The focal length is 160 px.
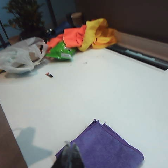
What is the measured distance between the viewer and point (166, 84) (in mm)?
541

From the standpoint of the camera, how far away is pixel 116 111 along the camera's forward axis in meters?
0.490

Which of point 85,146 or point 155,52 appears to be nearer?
point 85,146

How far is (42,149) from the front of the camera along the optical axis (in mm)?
434

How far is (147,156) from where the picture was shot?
0.367 metres

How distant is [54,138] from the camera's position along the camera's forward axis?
0.455m

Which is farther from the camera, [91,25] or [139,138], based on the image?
[91,25]

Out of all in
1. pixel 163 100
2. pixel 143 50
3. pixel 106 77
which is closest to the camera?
pixel 163 100

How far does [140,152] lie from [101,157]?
3.53 inches

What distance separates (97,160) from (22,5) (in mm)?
817

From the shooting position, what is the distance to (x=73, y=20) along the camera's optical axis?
109.7cm

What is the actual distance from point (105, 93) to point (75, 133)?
183 millimetres

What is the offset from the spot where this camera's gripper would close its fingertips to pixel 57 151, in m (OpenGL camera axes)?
(-0.063, -0.141, -0.325)

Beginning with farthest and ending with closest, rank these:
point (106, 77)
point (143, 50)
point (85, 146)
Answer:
point (143, 50)
point (106, 77)
point (85, 146)

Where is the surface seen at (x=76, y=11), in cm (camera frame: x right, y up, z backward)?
(-5.2, 50.4, -110.4)

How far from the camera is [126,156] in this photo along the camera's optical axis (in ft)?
1.160

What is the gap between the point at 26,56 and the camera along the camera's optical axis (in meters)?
0.731

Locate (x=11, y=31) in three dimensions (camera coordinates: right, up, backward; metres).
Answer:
(-1.223, 0.886, -2.728)

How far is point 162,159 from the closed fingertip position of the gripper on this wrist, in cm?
34.4

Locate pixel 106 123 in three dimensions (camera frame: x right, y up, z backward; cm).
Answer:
(6.5, -11.4, -46.3)

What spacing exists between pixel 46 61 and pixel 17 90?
24.0 centimetres

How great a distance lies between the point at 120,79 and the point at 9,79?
0.511 metres

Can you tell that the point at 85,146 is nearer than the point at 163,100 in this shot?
Yes

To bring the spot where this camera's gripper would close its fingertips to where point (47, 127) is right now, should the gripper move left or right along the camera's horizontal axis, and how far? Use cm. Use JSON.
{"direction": "left", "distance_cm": 10.6}

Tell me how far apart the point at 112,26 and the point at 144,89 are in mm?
483

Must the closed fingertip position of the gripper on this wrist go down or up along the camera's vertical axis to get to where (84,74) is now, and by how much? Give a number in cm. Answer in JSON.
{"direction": "up", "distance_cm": 7.8}

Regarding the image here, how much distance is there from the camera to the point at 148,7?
2.150 ft
